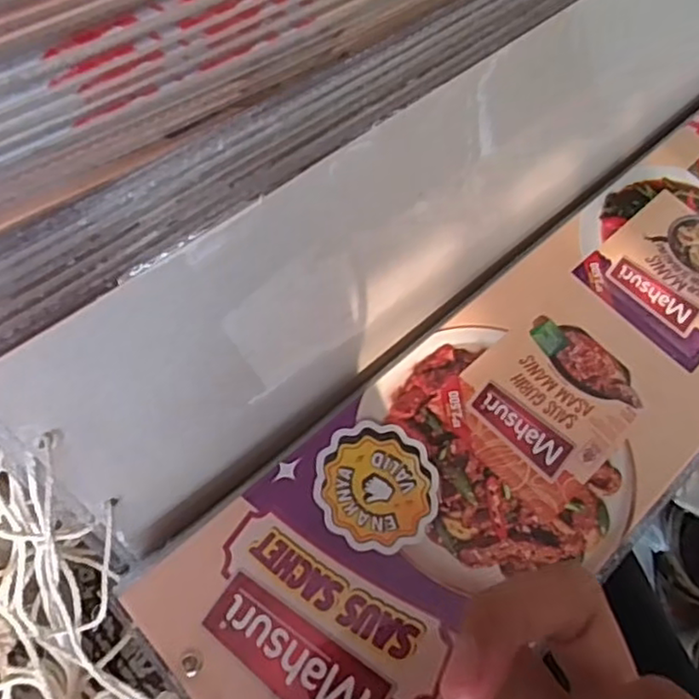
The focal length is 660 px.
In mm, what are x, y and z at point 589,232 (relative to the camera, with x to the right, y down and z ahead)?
(132, -64, 352)

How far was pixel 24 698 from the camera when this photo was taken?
0.917 feet

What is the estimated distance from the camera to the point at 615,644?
0.153 metres

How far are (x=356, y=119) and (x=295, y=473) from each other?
14.9 cm

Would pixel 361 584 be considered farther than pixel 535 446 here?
No

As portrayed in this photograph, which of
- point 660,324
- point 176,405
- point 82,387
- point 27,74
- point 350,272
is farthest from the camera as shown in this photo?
point 660,324

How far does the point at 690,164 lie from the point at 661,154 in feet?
0.058

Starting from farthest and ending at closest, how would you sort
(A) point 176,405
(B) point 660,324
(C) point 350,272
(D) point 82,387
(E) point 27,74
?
(B) point 660,324 > (C) point 350,272 > (A) point 176,405 > (D) point 82,387 > (E) point 27,74

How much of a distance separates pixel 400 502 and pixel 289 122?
0.532 feet

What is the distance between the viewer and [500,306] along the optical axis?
326 mm

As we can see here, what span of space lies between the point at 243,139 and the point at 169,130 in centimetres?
2.7

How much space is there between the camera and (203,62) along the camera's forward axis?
236mm

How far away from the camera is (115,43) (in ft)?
0.703

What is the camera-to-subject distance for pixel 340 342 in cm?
30.5

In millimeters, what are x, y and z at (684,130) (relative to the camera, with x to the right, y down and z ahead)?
(205, -134, 389)

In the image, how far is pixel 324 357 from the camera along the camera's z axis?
0.303m

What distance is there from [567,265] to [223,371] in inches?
7.41

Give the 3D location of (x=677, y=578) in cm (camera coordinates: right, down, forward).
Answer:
(49.1, 34.2, 96.0)

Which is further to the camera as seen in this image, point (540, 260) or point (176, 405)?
point (540, 260)

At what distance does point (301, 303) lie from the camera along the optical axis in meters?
0.278

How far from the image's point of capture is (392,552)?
277 mm

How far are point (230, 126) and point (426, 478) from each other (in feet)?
0.544

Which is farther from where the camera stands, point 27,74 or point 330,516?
point 330,516
